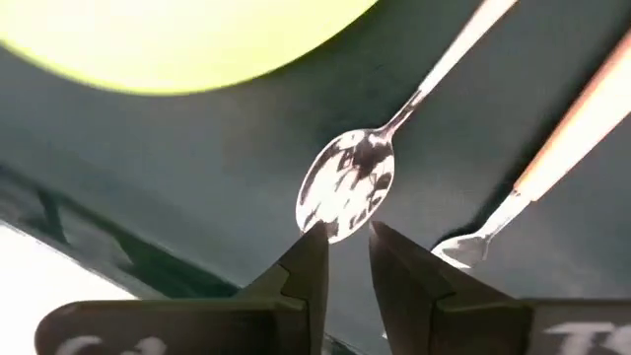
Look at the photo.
Estimate the camera's range to the point at [284, 134]. Use centimeters. Answer in a sentence.
Along the camera's viewing axis, the point at [284, 134] is 14.8 centimetres out.

In terms of depth, which comes first from the camera: the point at [576, 244] or the point at [187, 243]? Answer in a sentence.
Out of the point at [576, 244] and the point at [187, 243], closest to the camera is the point at [576, 244].

The point at [234, 155] is how far from the camera, in centimeters? Answer in a sentence.
The distance between the lens and the point at [234, 155] is 15.5 centimetres.

